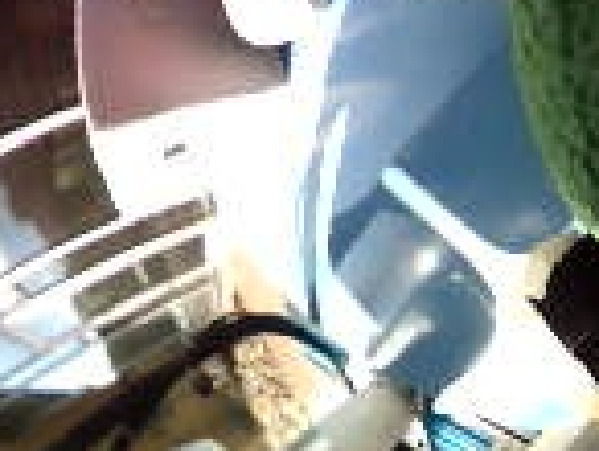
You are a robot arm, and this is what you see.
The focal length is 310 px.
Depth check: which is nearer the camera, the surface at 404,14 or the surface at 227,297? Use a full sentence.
Of the surface at 404,14 and the surface at 227,297, the shallower in depth is the surface at 404,14.
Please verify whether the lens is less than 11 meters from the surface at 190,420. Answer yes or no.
Yes
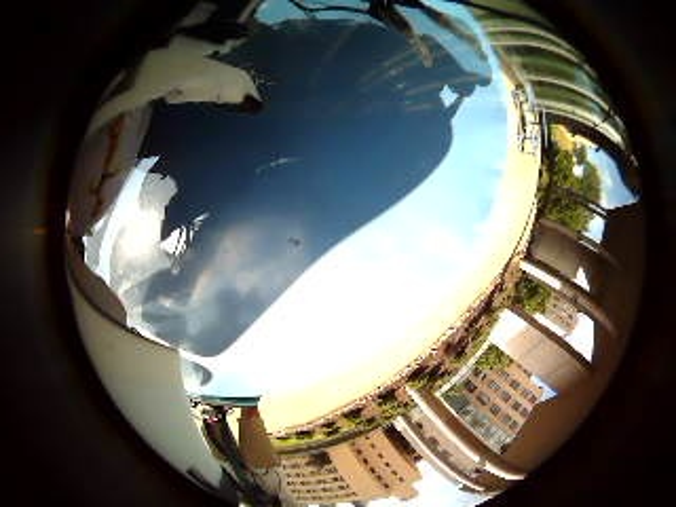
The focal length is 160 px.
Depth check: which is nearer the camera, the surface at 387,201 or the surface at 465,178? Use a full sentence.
Of the surface at 387,201 and the surface at 465,178, the shallower in depth is the surface at 387,201.
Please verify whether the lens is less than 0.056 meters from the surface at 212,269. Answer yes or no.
No
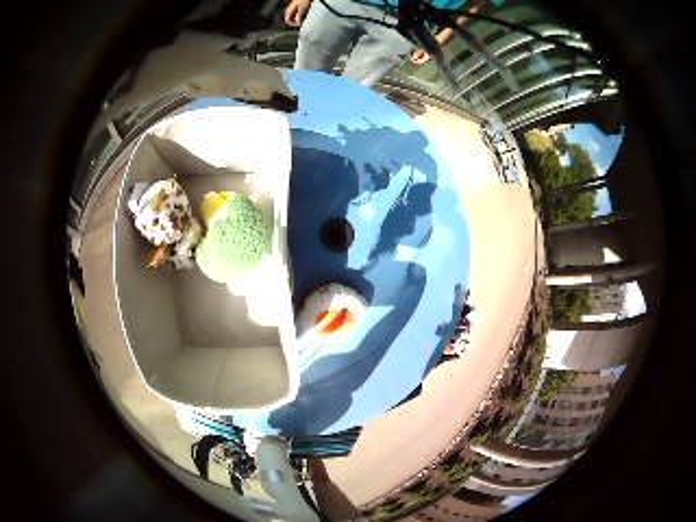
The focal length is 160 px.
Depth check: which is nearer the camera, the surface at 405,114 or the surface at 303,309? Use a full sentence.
Of the surface at 405,114 and the surface at 303,309, the shallower in depth is the surface at 303,309.
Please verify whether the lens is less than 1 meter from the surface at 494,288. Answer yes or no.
No
